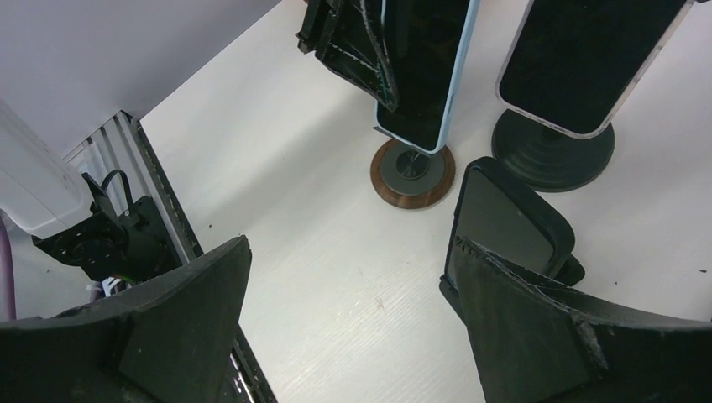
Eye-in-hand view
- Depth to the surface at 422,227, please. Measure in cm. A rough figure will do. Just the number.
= 38
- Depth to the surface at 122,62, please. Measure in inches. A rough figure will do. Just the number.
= 23
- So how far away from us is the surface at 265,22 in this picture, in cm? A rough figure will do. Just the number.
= 60
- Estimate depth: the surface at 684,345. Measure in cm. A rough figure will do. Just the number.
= 5
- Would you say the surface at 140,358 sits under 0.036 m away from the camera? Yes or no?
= No
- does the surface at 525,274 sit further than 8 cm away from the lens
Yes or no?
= Yes
